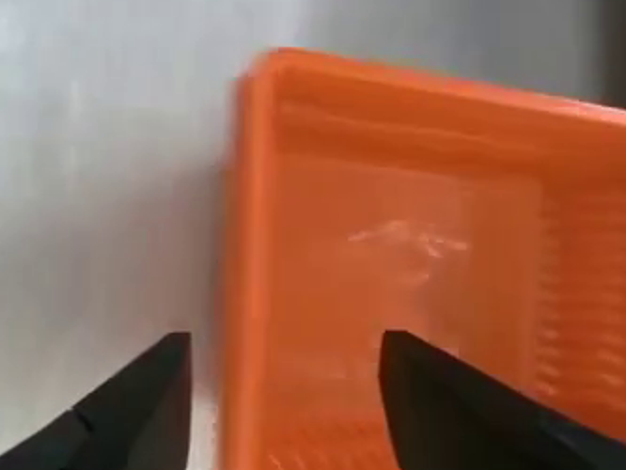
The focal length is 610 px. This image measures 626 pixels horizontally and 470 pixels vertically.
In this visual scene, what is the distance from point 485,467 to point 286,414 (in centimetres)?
13.2

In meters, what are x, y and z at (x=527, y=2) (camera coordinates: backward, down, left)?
(-0.255, -0.091, -0.083)

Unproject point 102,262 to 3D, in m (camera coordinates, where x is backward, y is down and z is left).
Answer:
(-0.180, 0.008, 0.064)

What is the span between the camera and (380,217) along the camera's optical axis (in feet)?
0.710

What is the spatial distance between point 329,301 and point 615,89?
160mm

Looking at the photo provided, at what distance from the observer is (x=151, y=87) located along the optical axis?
0.189m

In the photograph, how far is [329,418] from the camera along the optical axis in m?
0.203

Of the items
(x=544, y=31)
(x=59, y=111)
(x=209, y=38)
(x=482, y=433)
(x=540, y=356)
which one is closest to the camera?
(x=482, y=433)

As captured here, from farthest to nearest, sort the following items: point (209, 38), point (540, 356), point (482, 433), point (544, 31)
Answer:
point (544, 31) > point (540, 356) > point (209, 38) > point (482, 433)

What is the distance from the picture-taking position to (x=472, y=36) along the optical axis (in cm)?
24.3

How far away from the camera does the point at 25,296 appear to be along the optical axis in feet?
0.557

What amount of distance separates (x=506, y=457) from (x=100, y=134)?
0.499ft

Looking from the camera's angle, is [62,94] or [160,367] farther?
[62,94]

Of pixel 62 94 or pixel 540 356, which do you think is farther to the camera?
pixel 540 356

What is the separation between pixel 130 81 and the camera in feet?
0.612

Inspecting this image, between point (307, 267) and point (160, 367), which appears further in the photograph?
point (307, 267)

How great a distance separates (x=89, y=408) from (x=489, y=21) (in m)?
0.224

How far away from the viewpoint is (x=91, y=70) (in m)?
0.181

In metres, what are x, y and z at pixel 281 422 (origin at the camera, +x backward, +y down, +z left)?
(-0.196, 0.061, 0.011)

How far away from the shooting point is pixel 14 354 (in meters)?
0.168

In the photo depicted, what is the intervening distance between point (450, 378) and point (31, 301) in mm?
132

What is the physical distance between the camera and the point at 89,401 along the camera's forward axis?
0.238 ft
